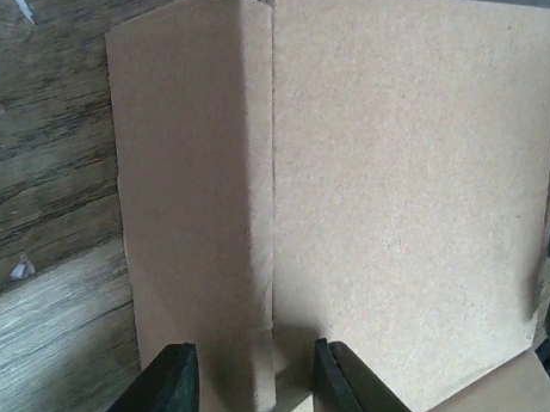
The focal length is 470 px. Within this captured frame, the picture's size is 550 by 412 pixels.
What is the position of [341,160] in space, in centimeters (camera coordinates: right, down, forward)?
(1.2, -0.8, 8.6)

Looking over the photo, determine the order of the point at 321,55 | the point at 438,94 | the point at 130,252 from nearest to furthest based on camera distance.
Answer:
the point at 321,55, the point at 438,94, the point at 130,252

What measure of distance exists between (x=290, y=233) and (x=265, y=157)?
1.5cm

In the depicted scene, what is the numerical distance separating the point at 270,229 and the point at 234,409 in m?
0.039

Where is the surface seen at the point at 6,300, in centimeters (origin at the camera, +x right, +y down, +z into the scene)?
(-6.6, 2.3, 11.1)

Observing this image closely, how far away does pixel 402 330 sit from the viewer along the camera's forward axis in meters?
0.111

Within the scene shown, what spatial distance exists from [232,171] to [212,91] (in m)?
0.013

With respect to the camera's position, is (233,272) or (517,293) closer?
(233,272)

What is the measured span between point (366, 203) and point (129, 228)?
0.063 metres

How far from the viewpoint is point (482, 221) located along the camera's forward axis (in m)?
0.121

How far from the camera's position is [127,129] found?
11.0 cm

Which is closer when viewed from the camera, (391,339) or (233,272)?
(233,272)

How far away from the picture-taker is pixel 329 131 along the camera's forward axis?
8.2 centimetres

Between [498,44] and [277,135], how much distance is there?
65mm

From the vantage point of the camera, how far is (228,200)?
0.078m

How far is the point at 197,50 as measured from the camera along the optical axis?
3.01 inches

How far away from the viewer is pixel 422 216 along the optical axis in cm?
10.5

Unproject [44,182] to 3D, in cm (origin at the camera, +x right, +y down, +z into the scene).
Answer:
(-5.6, -0.6, 11.1)

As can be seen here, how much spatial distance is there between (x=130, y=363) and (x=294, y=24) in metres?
0.107

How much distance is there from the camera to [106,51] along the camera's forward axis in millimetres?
114

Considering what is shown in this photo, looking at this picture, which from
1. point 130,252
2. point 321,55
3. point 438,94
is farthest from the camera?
point 130,252

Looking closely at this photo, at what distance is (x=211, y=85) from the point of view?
2.96 inches

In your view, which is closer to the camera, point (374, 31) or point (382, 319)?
point (374, 31)
